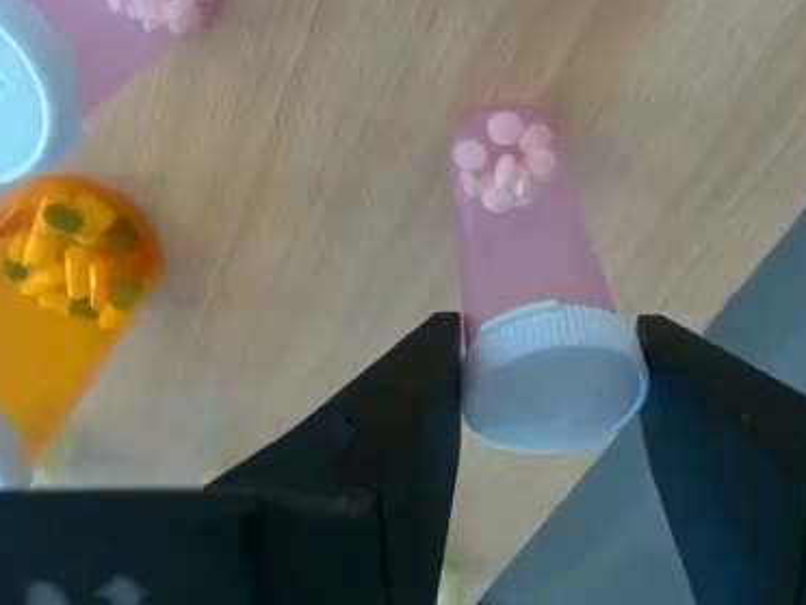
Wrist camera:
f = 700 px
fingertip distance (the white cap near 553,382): 1.5 cm.
